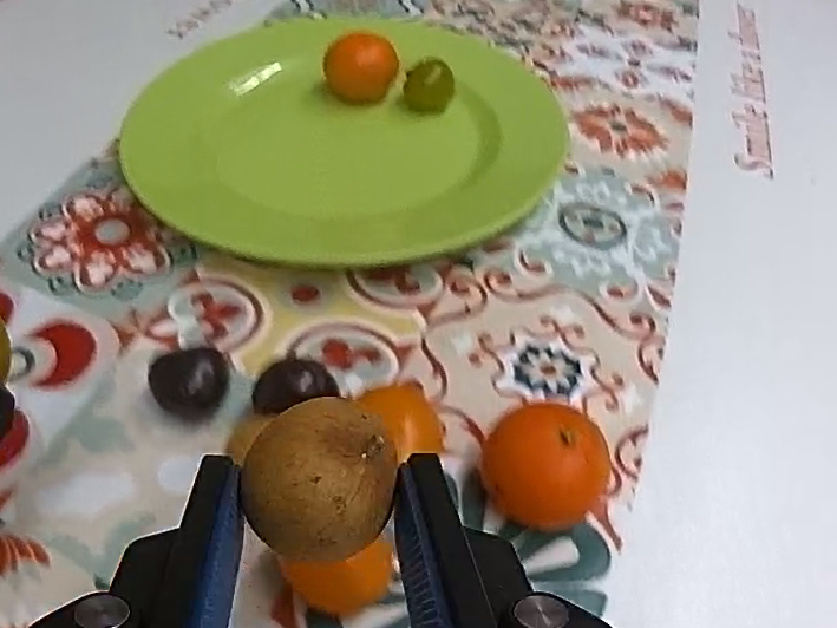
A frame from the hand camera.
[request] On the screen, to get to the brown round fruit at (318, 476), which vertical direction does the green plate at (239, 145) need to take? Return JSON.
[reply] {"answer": "down"}
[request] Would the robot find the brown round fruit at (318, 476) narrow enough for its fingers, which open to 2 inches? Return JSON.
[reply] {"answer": true}
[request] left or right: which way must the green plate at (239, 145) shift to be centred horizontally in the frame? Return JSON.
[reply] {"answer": "right"}
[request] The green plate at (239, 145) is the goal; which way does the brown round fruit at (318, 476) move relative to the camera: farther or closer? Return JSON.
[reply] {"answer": "farther"}
